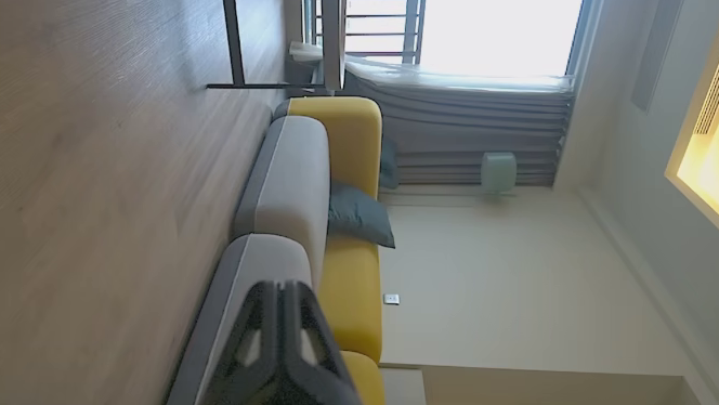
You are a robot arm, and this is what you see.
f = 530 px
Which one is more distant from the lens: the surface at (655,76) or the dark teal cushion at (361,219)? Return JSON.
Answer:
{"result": "surface at (655,76)"}
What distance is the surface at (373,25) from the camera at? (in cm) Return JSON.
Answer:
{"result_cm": 384.3}
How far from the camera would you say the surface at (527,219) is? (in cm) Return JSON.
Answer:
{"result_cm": 383.6}
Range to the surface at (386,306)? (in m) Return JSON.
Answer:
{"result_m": 2.938}
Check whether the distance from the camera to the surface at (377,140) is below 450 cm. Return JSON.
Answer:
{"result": true}
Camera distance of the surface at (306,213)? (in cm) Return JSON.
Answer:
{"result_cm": 211.0}
